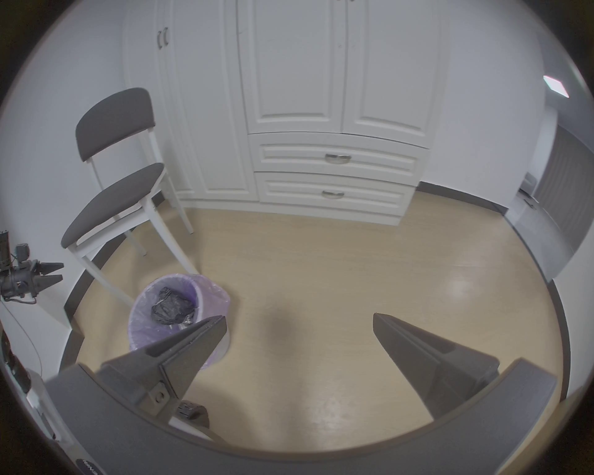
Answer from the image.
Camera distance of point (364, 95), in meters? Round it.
0.44 m.
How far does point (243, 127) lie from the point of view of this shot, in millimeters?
599 mm.
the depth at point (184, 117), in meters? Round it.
0.57 m.
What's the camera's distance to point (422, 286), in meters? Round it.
0.56 m.
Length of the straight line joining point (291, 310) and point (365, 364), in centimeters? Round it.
30 cm.
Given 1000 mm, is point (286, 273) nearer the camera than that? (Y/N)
Y.
